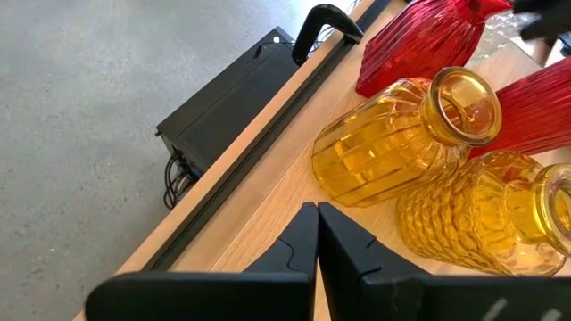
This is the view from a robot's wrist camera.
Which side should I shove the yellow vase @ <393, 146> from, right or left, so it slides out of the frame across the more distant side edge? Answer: right
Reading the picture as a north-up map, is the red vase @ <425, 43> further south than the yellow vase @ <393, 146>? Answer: no
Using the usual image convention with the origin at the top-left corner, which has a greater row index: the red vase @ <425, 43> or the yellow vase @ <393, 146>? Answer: the yellow vase
